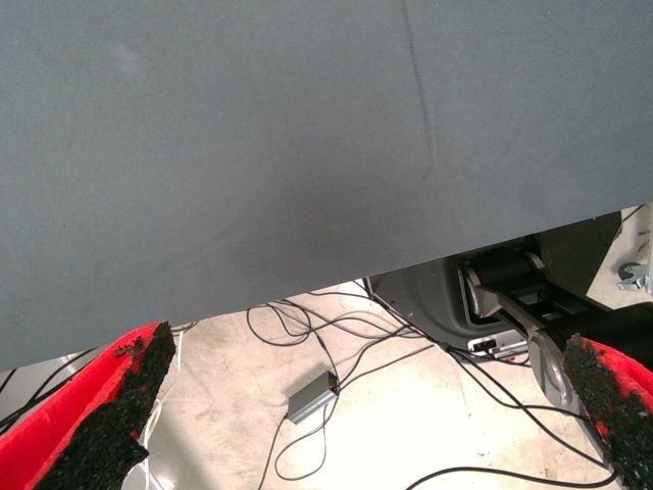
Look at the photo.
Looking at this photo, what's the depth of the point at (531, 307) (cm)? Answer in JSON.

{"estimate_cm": 84.8}

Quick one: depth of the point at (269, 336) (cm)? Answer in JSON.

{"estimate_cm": 156.7}

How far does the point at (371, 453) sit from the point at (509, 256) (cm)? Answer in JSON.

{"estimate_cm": 130.1}

